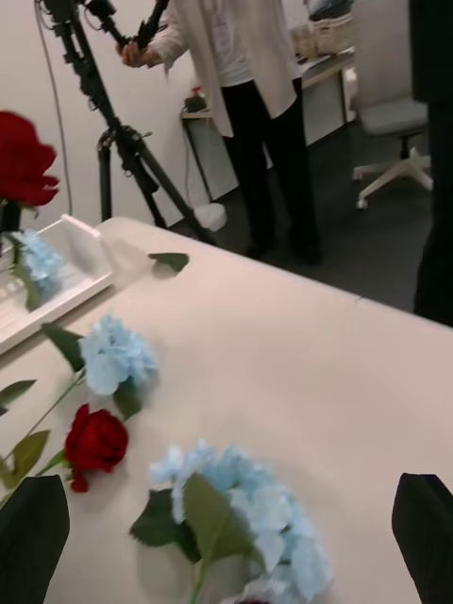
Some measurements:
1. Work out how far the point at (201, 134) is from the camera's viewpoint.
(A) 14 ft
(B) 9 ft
B
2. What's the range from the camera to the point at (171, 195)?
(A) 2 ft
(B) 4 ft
B
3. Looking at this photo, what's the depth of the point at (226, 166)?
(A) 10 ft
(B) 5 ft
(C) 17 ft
A
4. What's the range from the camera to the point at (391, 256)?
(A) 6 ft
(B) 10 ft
A
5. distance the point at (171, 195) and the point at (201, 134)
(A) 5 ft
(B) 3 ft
A
